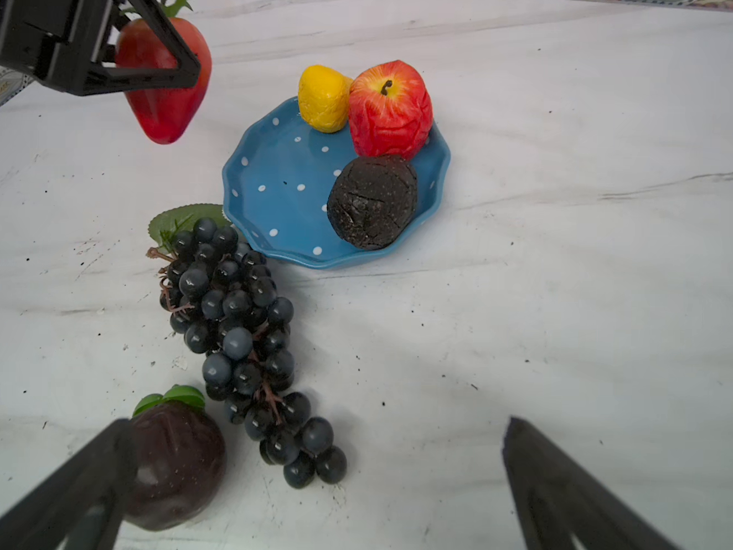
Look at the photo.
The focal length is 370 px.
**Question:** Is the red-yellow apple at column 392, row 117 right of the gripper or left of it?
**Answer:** right

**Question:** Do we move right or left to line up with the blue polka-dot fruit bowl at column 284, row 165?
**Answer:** left

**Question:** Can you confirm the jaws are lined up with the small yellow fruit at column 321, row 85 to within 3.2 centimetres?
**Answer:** no

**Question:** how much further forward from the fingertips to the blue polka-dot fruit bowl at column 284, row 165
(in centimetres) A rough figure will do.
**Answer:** 28

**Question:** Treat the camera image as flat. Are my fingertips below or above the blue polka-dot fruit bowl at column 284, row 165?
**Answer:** below

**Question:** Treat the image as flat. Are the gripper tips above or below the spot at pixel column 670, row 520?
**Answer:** above

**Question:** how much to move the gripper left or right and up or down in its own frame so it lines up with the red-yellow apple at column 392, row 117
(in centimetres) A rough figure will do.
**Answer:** right: 5 and up: 4

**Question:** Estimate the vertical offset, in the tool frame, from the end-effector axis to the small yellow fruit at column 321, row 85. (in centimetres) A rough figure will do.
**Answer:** up: 5

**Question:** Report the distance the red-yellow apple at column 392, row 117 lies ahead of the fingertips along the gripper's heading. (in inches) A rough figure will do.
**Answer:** 9

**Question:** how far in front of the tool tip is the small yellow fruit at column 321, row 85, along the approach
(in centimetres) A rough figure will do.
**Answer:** 28

